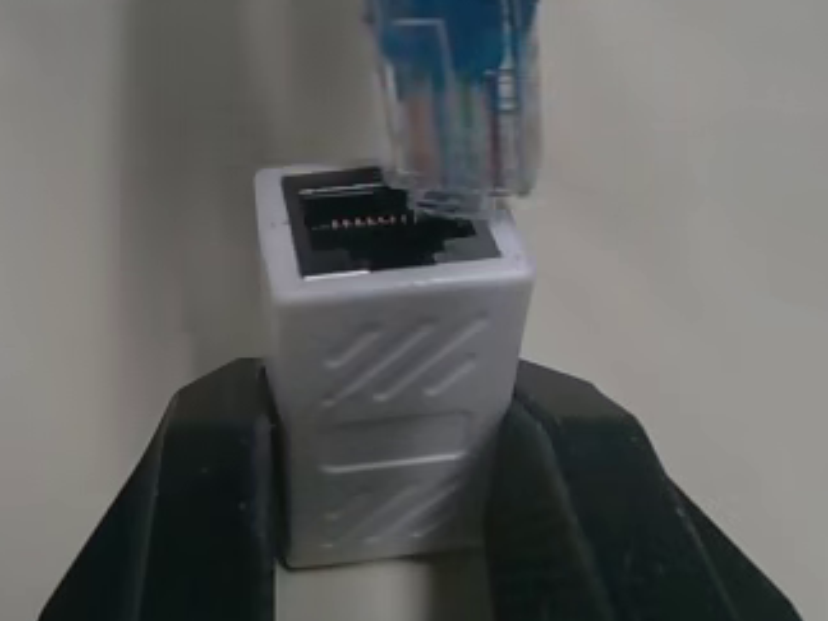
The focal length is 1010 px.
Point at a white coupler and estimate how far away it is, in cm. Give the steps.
Position in the image: (397, 356)
Edge pixels: (267, 368), (520, 354)
Apparent size = √((520 - 267)² + (368 - 354)²) = 253 px
True size ≈ 2.0 cm
Distance = focal length × true size / apparent size = 1010 × 2.0 / 253 = 8.0 cm
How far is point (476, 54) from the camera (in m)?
0.072
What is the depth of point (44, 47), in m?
0.156
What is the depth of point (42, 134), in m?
0.141
